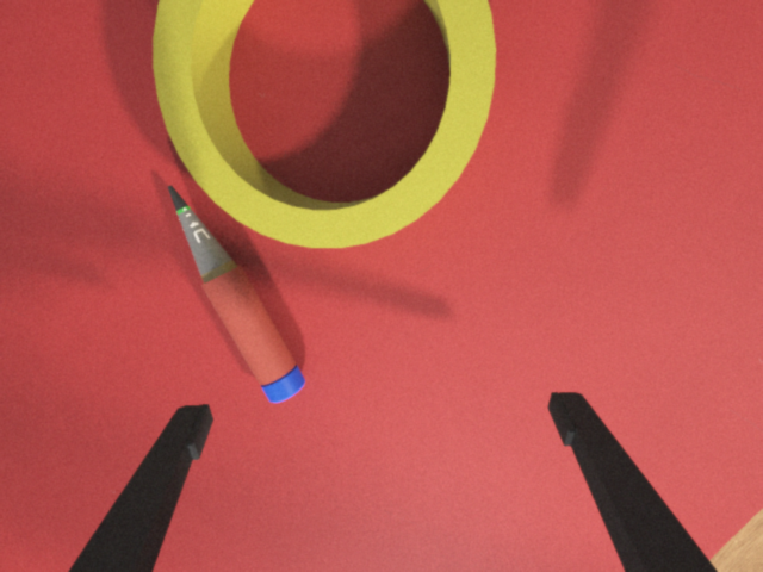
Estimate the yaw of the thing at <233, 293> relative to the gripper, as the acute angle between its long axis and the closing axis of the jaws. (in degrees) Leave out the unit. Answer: 65
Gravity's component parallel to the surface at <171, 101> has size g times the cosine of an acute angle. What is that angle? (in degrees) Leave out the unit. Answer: 90
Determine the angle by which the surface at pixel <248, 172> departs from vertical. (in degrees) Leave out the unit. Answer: 0
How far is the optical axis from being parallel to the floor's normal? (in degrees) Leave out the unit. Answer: 18
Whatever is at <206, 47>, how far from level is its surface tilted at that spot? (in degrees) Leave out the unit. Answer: 90
